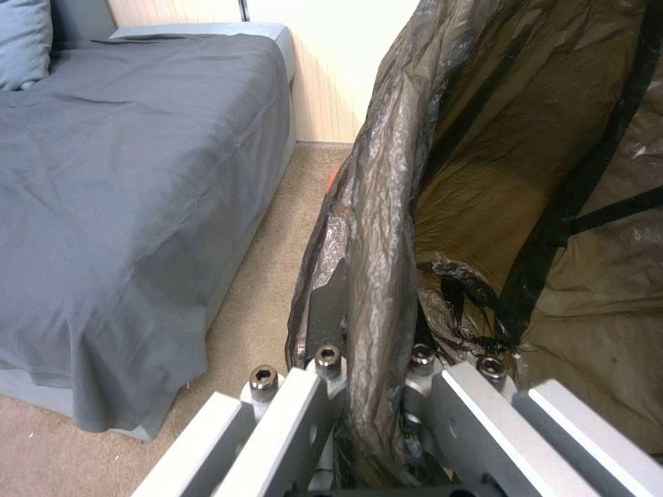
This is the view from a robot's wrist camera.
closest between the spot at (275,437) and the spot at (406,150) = the spot at (275,437)
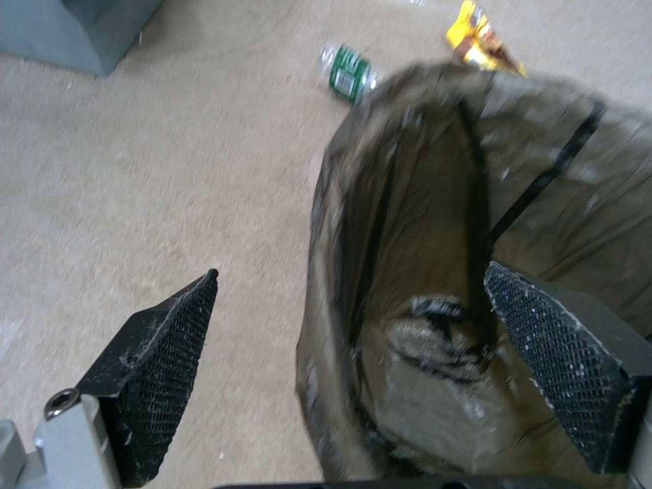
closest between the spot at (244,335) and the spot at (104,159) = the spot at (244,335)
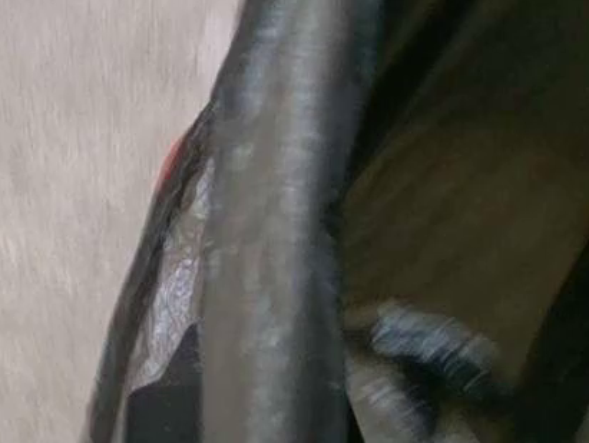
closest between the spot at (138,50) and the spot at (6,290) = the spot at (6,290)
